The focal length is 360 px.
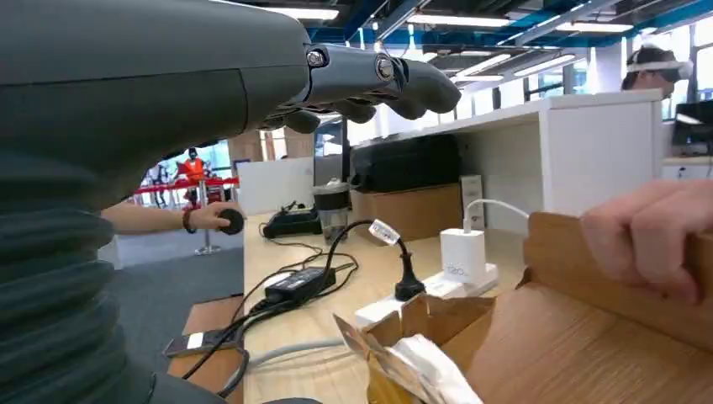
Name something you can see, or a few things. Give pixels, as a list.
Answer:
- box (588, 337)

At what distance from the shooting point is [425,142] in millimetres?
760

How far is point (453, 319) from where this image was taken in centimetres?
26.8
